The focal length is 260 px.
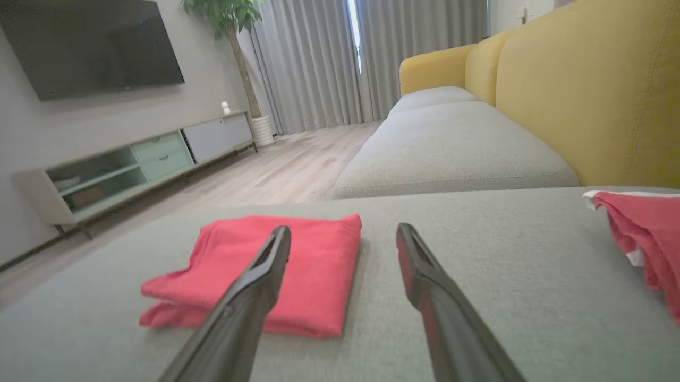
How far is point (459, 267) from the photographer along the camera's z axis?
258 millimetres

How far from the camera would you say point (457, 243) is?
0.958ft

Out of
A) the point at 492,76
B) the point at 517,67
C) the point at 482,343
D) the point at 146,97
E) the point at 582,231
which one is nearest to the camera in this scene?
the point at 482,343

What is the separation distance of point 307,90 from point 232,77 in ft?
3.324

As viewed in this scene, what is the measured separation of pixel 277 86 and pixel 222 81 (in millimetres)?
919

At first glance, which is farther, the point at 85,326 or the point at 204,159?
the point at 204,159

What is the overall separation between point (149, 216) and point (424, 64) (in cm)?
263.1

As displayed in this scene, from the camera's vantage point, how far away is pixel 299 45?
137.63 inches

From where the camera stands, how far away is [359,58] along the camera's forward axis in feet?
11.008

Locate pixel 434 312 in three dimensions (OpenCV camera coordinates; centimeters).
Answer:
(2.6, 2.8, 7.3)

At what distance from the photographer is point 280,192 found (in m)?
1.727

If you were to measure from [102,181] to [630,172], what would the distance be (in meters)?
2.557

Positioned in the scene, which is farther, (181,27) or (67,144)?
(181,27)

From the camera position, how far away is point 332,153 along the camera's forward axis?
2.404 m

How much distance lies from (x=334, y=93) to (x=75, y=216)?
10.199ft

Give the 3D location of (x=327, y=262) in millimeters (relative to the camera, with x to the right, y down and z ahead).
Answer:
(-12, 48, 249)

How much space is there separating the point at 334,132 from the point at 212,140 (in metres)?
1.492

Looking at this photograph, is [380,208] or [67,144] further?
[67,144]

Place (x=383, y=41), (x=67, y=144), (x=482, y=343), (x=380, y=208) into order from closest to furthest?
(x=482, y=343), (x=380, y=208), (x=67, y=144), (x=383, y=41)

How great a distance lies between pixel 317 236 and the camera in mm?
282

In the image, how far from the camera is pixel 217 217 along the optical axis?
517 mm

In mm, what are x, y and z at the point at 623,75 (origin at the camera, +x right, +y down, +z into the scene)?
(484, -234, 417)

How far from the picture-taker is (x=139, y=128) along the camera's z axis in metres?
2.214
